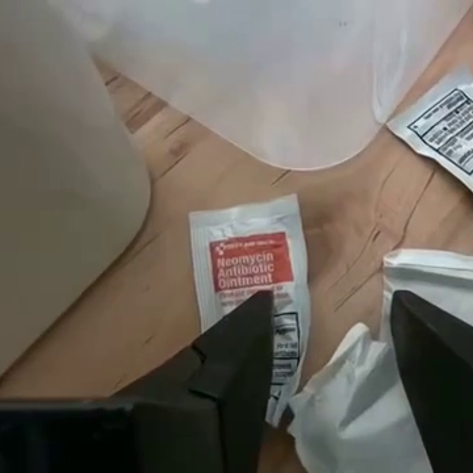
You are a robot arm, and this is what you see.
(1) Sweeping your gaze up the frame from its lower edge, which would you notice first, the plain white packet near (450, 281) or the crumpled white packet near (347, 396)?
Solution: the crumpled white packet
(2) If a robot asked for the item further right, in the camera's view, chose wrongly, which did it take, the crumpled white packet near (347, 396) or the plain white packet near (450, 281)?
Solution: the crumpled white packet
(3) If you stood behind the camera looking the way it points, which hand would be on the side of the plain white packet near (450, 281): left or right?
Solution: right
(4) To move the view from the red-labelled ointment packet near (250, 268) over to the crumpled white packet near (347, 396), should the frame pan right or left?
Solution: right
